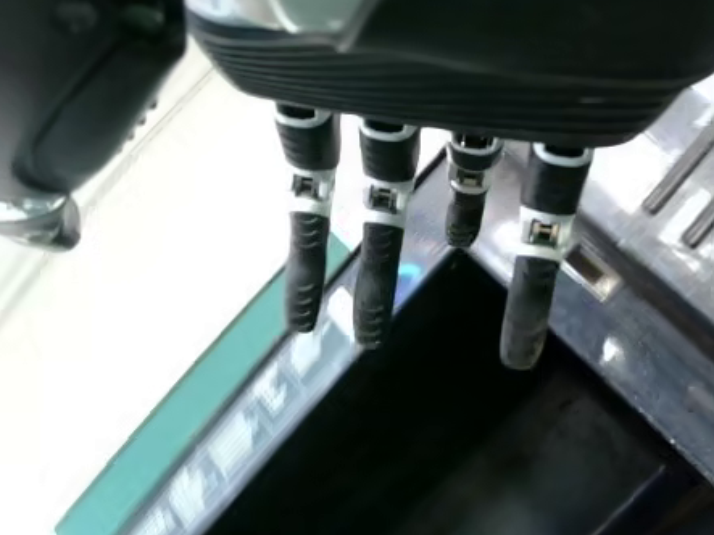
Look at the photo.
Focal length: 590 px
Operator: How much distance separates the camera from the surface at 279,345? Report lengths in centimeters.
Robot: approx. 27.5 cm
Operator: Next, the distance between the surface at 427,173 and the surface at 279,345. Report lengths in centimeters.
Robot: approx. 10.5 cm
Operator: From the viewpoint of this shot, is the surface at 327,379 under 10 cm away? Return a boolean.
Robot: false
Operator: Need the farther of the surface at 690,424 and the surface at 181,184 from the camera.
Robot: the surface at 181,184
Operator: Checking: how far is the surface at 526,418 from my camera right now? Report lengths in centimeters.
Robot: approx. 49.3 cm
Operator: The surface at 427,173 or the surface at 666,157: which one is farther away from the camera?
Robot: the surface at 427,173
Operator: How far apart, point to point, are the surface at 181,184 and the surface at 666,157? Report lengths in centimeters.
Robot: approx. 81.6 cm
